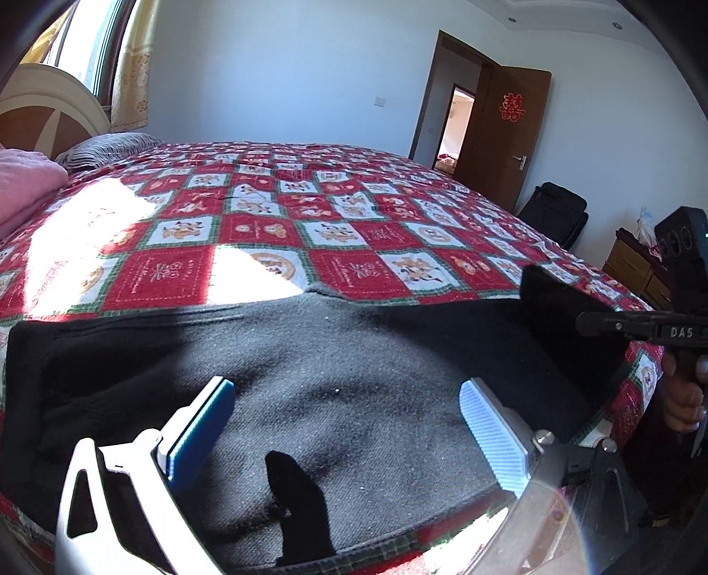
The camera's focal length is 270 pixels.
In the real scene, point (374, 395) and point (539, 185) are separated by 2.77 metres, point to point.
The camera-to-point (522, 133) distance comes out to 1.82 metres.
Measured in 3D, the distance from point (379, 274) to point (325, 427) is 0.18 metres.
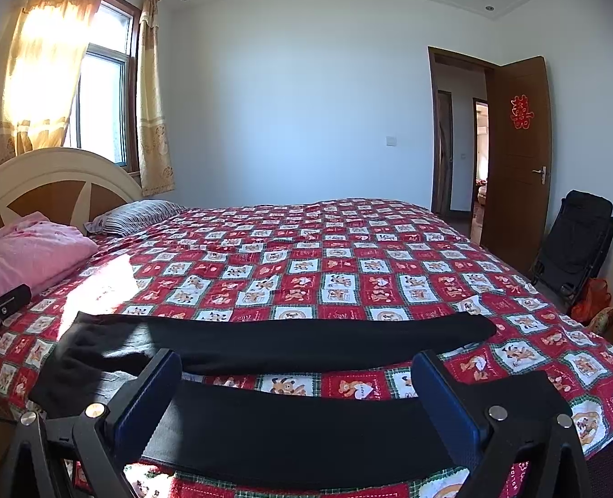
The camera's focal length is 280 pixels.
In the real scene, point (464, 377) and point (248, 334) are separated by 0.37 metres, point to point.
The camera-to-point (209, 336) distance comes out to 0.46 metres.
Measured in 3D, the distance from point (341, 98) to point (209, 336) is 2.41 metres.
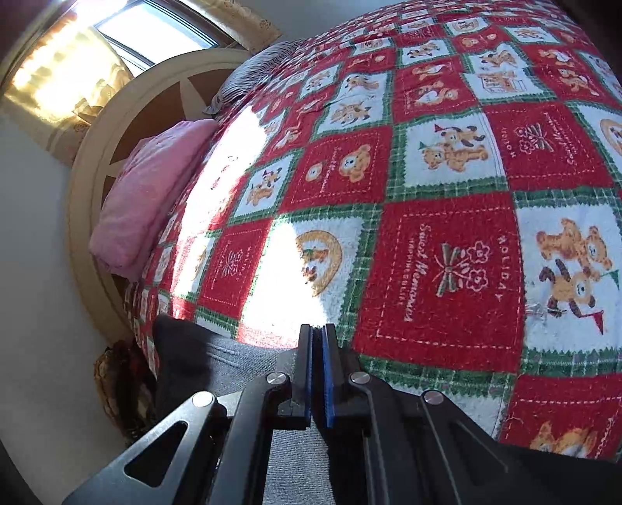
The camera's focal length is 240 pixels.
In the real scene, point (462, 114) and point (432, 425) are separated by 0.21 metres, point to point.
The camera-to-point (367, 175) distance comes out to 0.17 metres.
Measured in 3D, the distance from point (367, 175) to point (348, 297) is 0.09 metres.
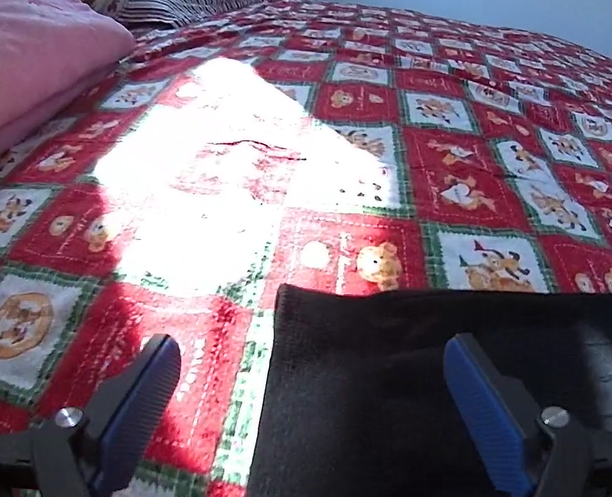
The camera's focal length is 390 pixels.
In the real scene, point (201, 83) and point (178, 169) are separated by 0.21 metres, point to point.
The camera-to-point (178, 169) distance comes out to 0.30 metres.
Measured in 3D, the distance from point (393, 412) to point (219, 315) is 0.10 metres.
